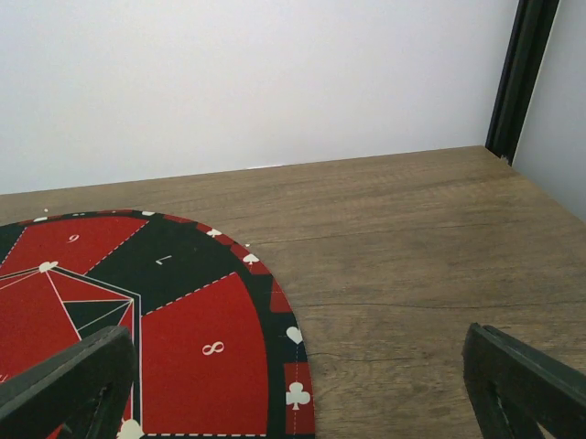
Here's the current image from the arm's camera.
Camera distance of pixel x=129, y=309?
Approximately 10.6 in.
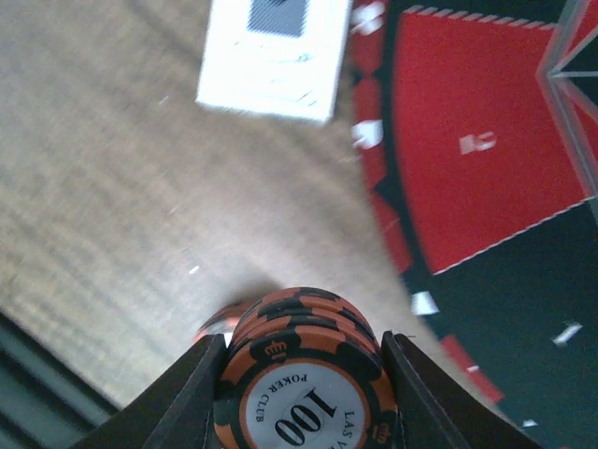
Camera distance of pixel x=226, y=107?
Approximately 7.0 in.
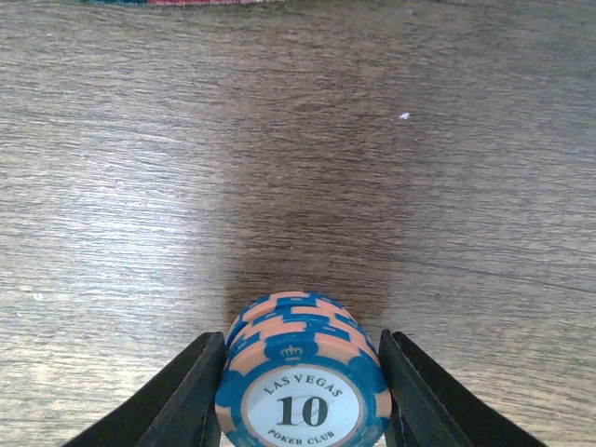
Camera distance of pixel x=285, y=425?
Approximately 3.1 in.
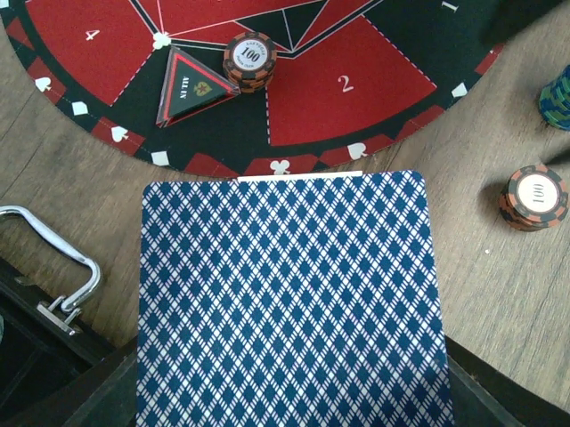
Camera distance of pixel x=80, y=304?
Approximately 10.0 in.
